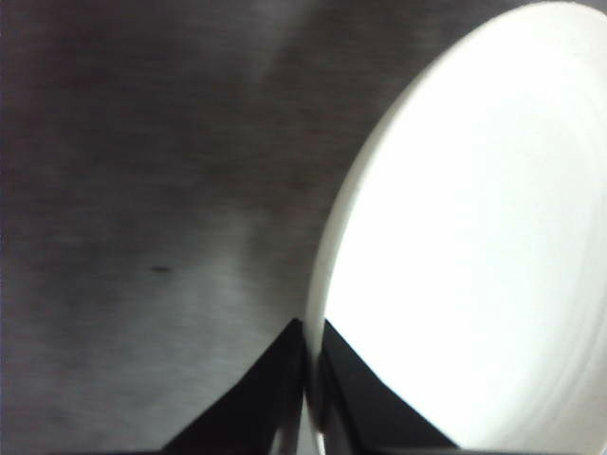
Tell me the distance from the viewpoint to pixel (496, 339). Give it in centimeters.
It's 18.8 centimeters away.

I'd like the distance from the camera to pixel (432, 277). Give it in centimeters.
Looks like 15.5 centimeters.

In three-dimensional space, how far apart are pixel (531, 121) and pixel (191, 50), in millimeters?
My estimate is 120 millimeters.

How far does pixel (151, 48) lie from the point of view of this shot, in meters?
0.122 meters.

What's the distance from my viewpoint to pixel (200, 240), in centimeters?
Approximately 14.5 centimeters.

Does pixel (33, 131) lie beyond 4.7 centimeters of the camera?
Yep.

